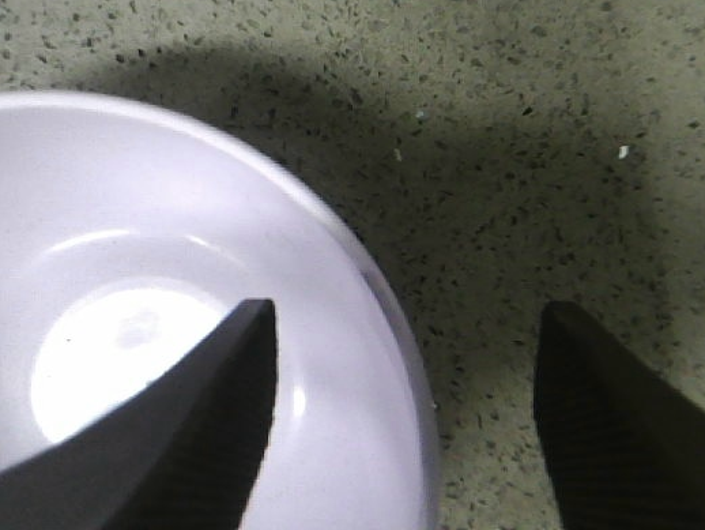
Side offset from my fingertips to the bowl at [127, 285], in m? No need to be exact. Number only. Use signs: + is right.
-0.07
The bowl at [127, 285]: how far in front of the fingers, along the direction the hand points, in m? No need to be exact. Number only.
0.04
